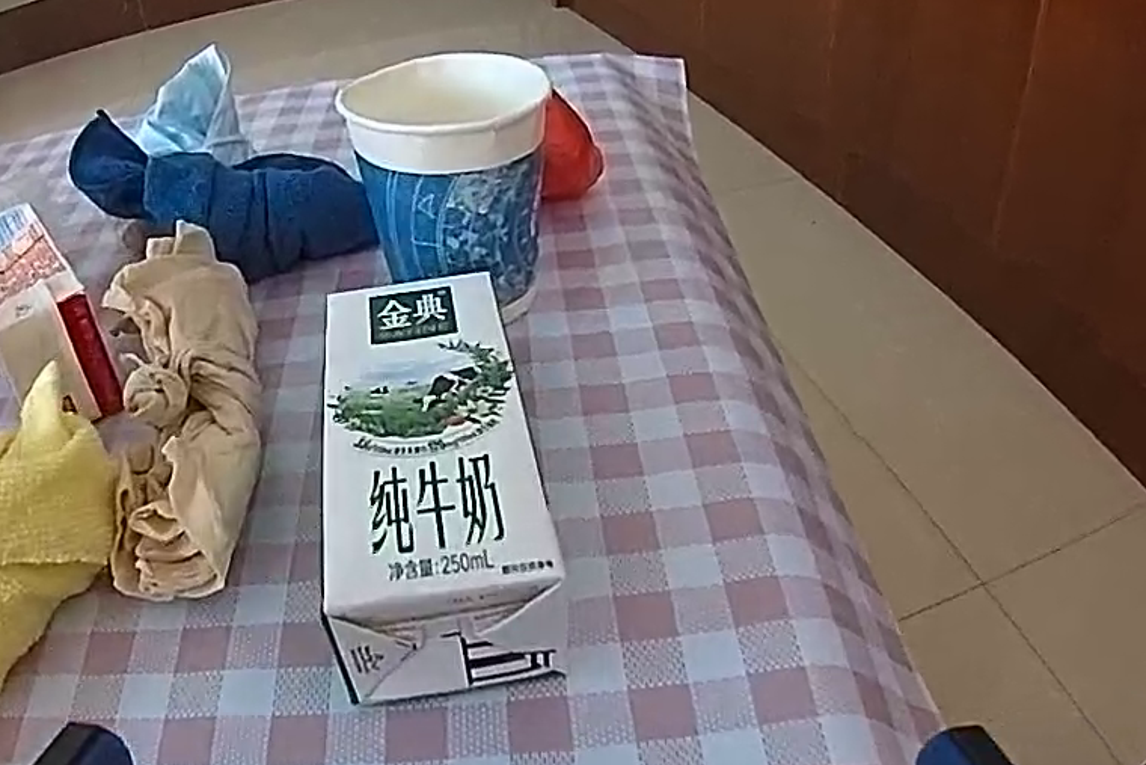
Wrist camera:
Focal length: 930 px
1. What's the range from the camera to the white-green carton? Use a full sentence.
The depth at the white-green carton is 20.1 cm.
2. I'm about to grab the white-green carton. How wide is it? Use a full sentence.
The white-green carton is roughly 5.1 cm across.
3. what's the real distance the blue patterned cup @ (450, 135) to the white-green carton @ (441, 557)
Use a full sentence.
From the blue patterned cup @ (450, 135) to the white-green carton @ (441, 557) it is 13.7 cm.
